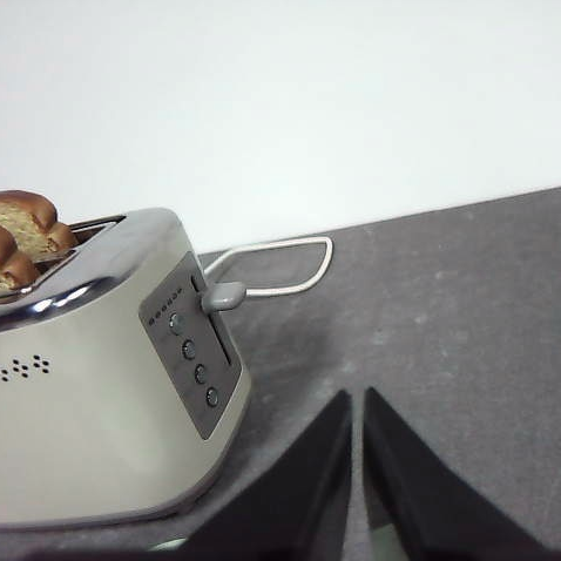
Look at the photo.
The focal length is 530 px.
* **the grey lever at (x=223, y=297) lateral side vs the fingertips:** Left.
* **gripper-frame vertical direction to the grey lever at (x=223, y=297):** Down.
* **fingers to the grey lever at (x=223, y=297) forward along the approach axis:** 24 cm.
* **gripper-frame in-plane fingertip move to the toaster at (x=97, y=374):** Left 15 cm, down 9 cm.
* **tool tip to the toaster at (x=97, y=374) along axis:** 16 cm.
